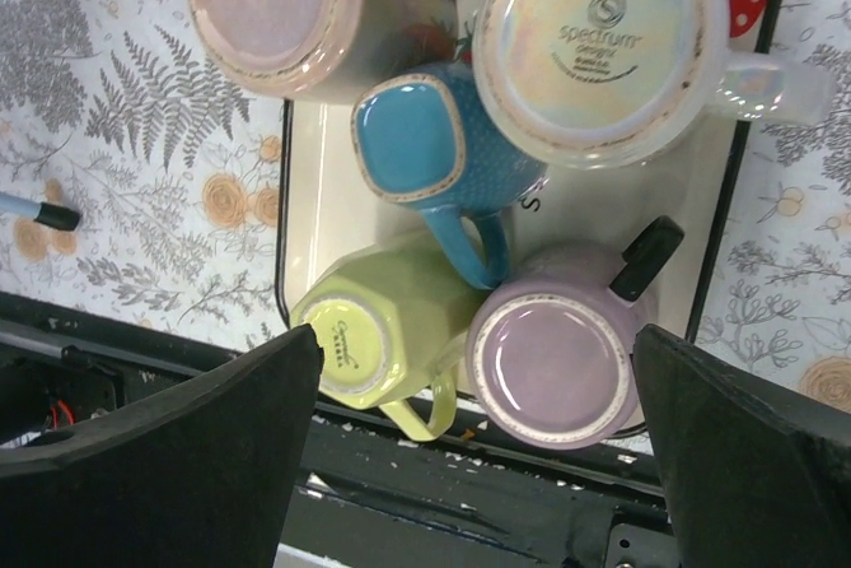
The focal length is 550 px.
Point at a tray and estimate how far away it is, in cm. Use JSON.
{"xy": [594, 205], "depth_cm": 30.9}
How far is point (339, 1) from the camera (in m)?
0.211
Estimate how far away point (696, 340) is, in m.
0.310
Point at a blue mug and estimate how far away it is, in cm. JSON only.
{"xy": [444, 167], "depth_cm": 22.4}
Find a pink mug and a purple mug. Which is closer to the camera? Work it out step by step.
Pink mug: at (313, 23), depth ≈ 21.6 cm
Purple mug: at (557, 325), depth ≈ 24.1 cm
Compare the depths: 21.6 < 24.1
Answer: pink mug
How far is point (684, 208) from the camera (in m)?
0.292
